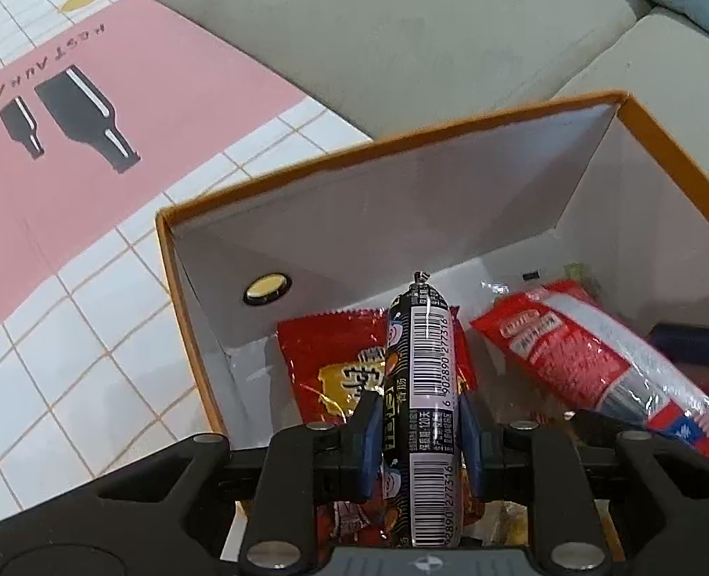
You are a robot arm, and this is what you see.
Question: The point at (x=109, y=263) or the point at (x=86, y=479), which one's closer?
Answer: the point at (x=86, y=479)

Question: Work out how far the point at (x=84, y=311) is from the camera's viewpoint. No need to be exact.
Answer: 267 mm

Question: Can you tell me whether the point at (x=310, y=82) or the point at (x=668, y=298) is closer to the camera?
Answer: the point at (x=668, y=298)

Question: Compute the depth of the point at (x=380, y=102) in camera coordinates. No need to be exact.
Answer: 357 mm

